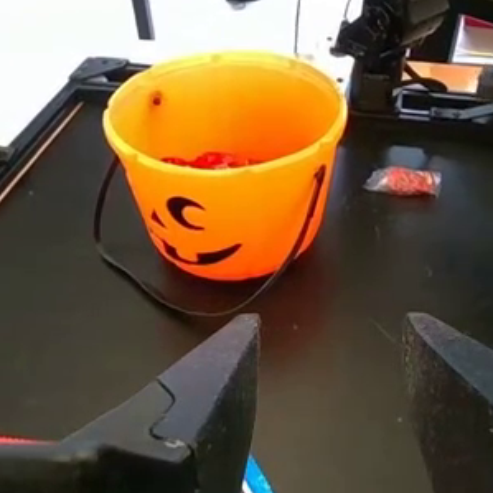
I'd like the distance from the camera to the orange pumpkin-faced bucket.
[1] 9.4 in
[2] 36.4 in
[3] 4.8 in
[4] 18.5 in
Answer:
[4]
Would the orange pumpkin-faced bucket go between two walls 9 in apart?
[1] No
[2] Yes
Answer:
[2]
